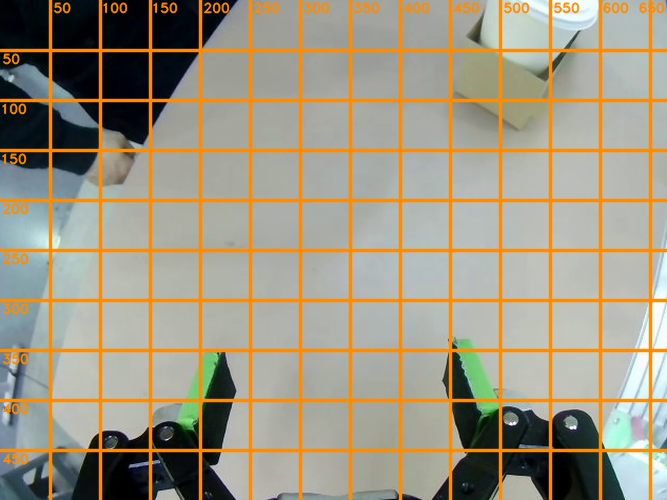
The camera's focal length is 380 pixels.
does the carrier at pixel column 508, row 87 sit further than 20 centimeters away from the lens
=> yes
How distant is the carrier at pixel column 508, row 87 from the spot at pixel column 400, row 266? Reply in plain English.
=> Best guess: 19.7 centimeters.
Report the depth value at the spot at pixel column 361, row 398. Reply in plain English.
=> It's roughly 33.7 centimeters from the lens.
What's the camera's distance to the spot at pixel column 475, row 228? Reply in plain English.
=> Maybe 34.9 centimeters.
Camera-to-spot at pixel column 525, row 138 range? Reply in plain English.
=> Looks like 35.6 centimeters.
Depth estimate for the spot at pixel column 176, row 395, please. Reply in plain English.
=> It's 36.6 centimeters away.
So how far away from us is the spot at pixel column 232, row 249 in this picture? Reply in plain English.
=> 38.4 centimeters or so.
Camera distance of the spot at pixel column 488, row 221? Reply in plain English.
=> Around 34.8 centimeters.
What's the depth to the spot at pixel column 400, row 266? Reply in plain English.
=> The spot at pixel column 400, row 266 sits about 35.4 centimeters away.
